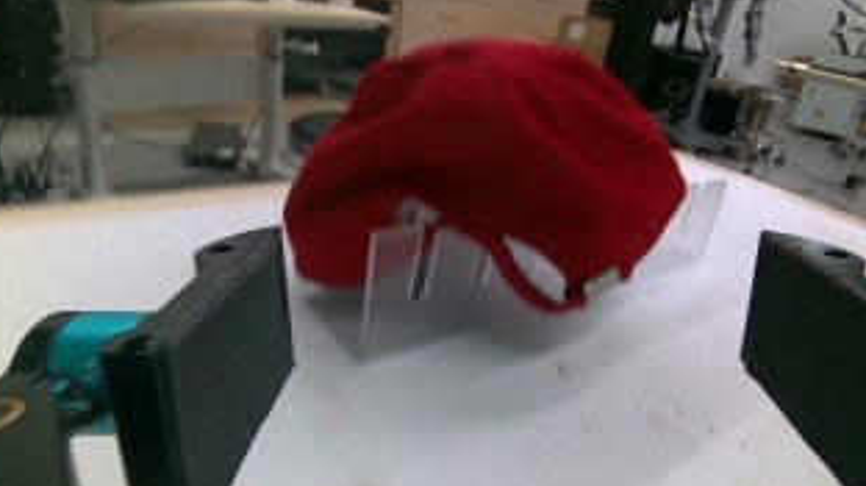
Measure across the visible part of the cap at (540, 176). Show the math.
Physical span: about 19.3 cm
Opposite edges: (313, 151), (682, 193)
Apparent span = sqrt((682 - 313)^2 + (193 - 151)^2) = 371 px
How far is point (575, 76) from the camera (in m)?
0.303
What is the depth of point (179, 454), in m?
0.068
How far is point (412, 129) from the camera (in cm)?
25.4
